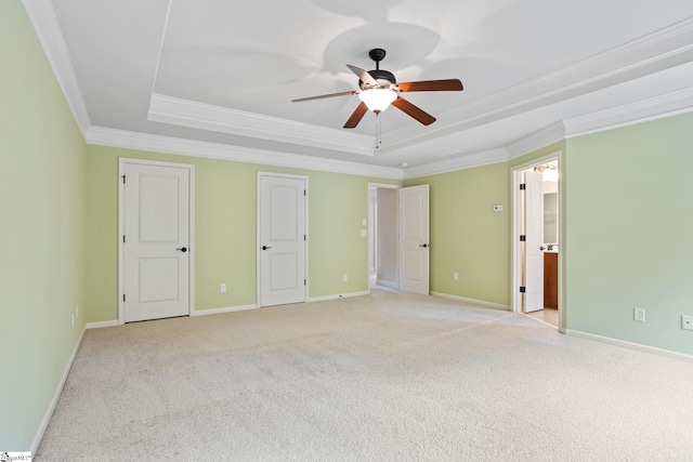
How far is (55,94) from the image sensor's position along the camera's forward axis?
8.59ft

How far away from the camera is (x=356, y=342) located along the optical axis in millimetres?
3879

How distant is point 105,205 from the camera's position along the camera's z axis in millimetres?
4488

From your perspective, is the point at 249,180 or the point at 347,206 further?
the point at 347,206

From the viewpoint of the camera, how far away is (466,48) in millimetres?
2959

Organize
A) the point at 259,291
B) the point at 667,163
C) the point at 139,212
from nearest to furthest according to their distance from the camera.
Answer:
1. the point at 667,163
2. the point at 139,212
3. the point at 259,291

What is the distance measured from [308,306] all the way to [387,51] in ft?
12.8

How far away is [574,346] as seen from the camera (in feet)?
12.3

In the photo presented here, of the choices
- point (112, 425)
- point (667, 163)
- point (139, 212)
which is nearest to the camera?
point (112, 425)

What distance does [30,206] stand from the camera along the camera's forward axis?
1988 millimetres

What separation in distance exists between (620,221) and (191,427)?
4250mm

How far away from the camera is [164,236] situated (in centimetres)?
486

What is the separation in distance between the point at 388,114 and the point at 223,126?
204cm

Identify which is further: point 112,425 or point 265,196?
point 265,196

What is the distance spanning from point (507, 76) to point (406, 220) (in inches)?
151

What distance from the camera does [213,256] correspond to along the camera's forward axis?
17.1 ft

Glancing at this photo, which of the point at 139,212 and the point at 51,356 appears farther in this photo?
the point at 139,212

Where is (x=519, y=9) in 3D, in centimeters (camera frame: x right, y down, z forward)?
(115, -148, 245)

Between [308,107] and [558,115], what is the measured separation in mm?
2758

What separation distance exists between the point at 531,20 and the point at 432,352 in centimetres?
286

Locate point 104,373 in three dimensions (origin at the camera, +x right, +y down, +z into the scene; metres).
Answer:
(-1.98, 1.17, 3.00)

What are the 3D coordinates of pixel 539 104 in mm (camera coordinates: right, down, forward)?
(1904, -1248, 3617)

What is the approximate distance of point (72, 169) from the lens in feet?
11.1
